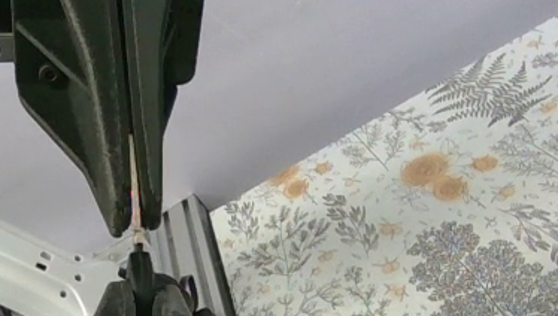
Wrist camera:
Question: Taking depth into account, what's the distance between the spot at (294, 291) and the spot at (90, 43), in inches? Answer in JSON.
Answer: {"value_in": 19.8}

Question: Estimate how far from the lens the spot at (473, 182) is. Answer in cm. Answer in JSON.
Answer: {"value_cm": 63.2}

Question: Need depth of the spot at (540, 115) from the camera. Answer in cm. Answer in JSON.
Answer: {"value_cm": 66.0}

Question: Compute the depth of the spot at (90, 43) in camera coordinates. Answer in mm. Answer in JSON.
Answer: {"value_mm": 151}

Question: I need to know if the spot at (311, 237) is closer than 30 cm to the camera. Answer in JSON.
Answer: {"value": false}

